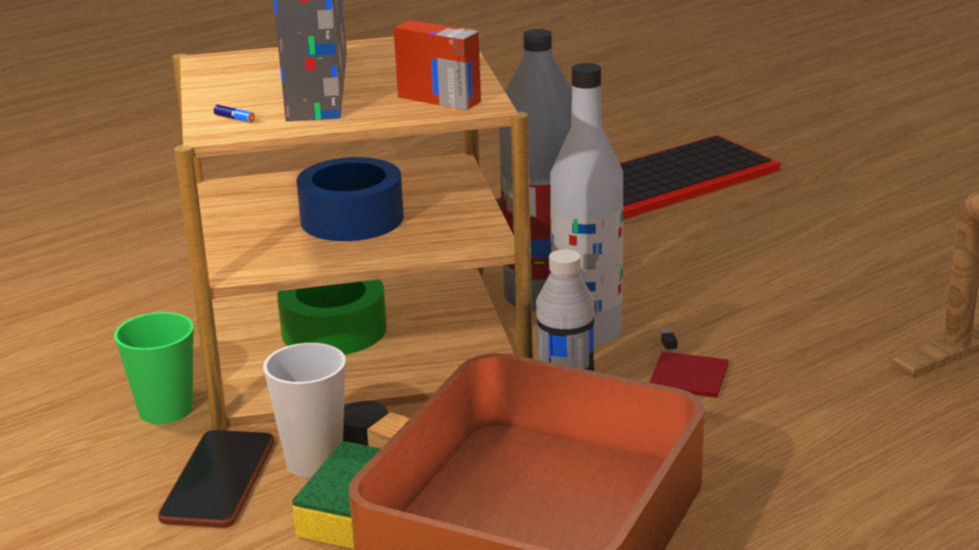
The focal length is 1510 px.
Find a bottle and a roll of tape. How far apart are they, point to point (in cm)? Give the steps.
Bottle: at (565, 315), depth ~ 145.2 cm
Roll of tape: at (334, 323), depth ~ 158.2 cm
Gap across the image ~ 23.6 cm
Depth gap = 158.2 - 145.2 = 13.0 cm
Straight-line distance = sqrt(gap across the image**2 + depth gap**2) = sqrt(23.6**2 + 13.0**2) = 26.9 cm
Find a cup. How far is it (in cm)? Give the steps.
Pixel: (307, 402)
Edge pixels: (299, 344), (327, 458)
Size in the image = sqrt((327 - 299)**2 + (458 - 344)**2) = 117 px
Real size ~ 11.1 cm
Depth = focal length * real size / size in the image = 1510 * 11.1 / 117 = 143.3 cm
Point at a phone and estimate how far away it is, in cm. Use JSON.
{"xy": [216, 479], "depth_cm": 140.2}
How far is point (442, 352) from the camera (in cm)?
159.9
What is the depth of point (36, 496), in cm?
140.0
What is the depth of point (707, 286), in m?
1.739
